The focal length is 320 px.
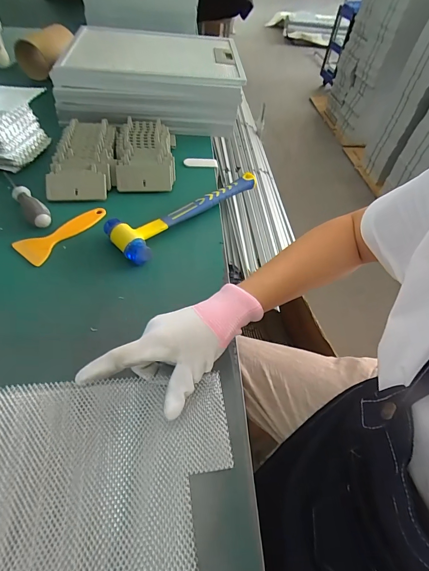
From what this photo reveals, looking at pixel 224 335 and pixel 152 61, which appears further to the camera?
pixel 152 61

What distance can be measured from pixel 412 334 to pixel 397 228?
10.0 centimetres

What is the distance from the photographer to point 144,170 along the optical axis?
0.506 metres

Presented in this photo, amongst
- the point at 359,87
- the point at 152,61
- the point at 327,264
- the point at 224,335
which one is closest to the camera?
the point at 224,335

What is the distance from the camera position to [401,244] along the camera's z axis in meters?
0.295

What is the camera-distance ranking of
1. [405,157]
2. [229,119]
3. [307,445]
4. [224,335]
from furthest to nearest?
[405,157] → [229,119] → [307,445] → [224,335]

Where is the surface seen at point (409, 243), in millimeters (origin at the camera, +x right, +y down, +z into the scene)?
(175, -38, 289)

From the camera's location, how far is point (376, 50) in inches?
79.23

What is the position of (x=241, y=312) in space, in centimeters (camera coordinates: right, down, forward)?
(2.6, 2.6, 30.2)

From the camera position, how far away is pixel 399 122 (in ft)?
5.946

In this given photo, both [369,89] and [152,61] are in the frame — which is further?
[369,89]

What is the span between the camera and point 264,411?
50.1cm

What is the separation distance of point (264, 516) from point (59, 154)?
58.6 cm

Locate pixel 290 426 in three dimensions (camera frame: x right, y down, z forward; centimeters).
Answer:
(11.4, 21.1, 48.1)

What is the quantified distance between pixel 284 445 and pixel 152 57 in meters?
0.849

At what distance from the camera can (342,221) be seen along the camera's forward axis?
38.0 cm

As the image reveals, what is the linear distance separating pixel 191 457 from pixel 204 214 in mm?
330

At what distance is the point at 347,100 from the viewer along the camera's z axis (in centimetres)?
240.0

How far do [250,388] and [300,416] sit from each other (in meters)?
0.085

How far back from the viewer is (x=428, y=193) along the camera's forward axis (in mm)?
261

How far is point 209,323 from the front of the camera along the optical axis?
0.954ft

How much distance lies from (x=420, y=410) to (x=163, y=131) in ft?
1.814

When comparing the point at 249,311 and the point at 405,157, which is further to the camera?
the point at 405,157
